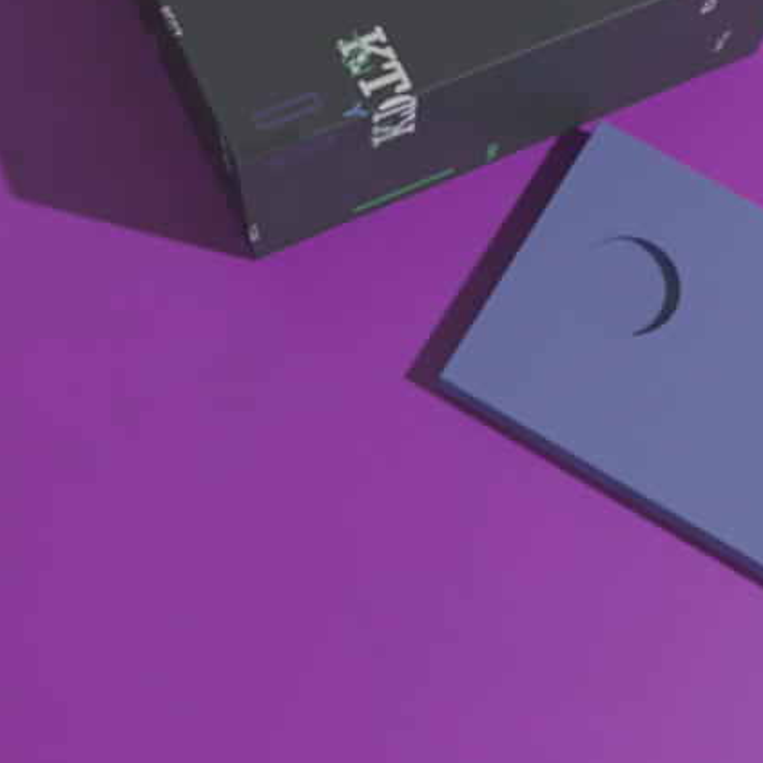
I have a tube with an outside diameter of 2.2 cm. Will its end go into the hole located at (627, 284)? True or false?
true

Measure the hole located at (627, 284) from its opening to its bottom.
0.4 cm

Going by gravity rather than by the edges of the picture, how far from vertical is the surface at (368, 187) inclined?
0°

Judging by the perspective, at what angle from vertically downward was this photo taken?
18°

